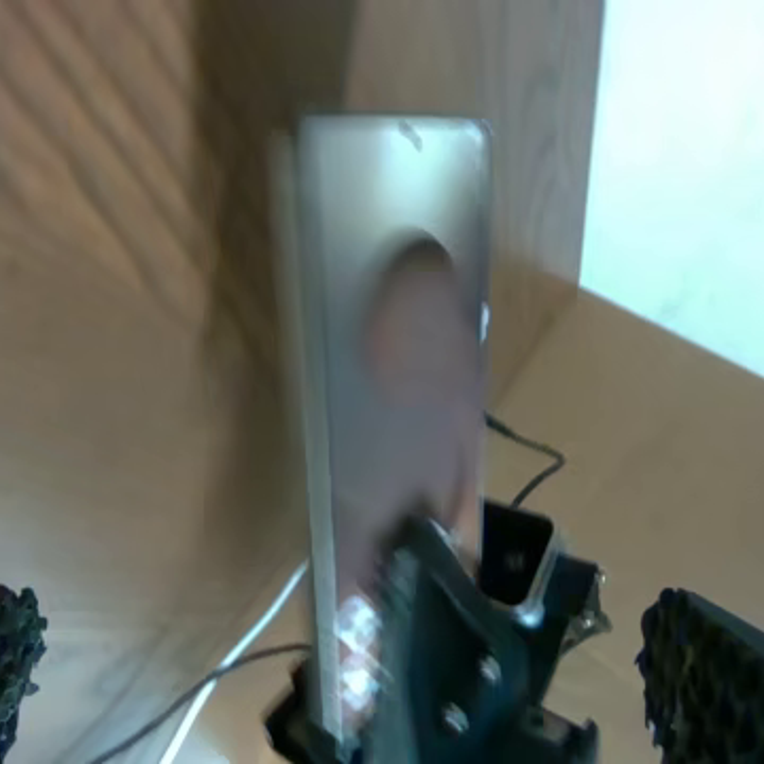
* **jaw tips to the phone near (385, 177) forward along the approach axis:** 115 mm
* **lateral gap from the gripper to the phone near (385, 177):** right 11 mm
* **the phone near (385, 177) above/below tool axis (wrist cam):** up 41 mm
